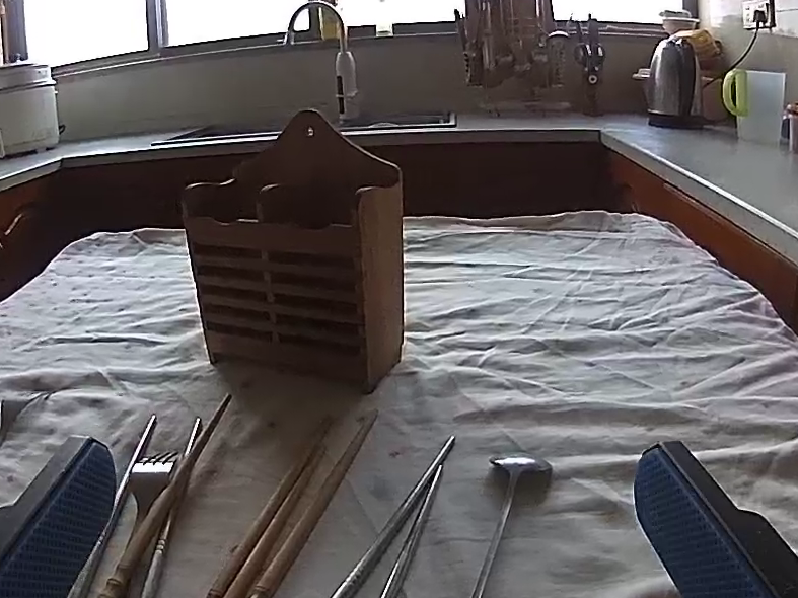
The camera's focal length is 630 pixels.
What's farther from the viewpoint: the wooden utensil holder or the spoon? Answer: the wooden utensil holder
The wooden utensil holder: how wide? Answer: I'd put it at 15.9cm.
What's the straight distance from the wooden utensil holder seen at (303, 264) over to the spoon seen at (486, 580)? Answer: They're about 23.8cm apart.
